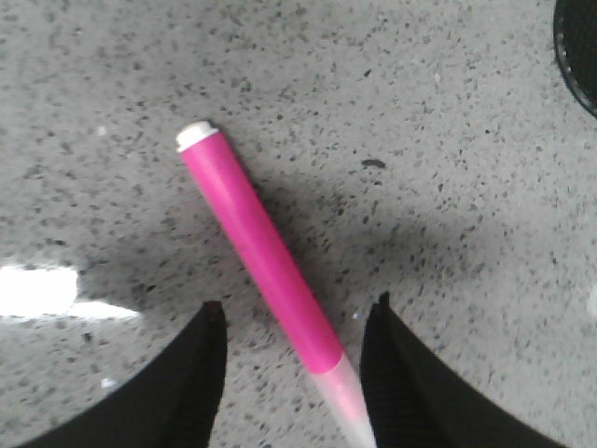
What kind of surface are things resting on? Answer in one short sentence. They are on a shiny grey speckled surface that looks like stone.
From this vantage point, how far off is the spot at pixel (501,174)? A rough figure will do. about 7 inches
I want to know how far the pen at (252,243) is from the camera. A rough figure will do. about 6 inches
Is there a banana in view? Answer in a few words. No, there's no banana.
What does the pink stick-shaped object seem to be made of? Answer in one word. Plastic
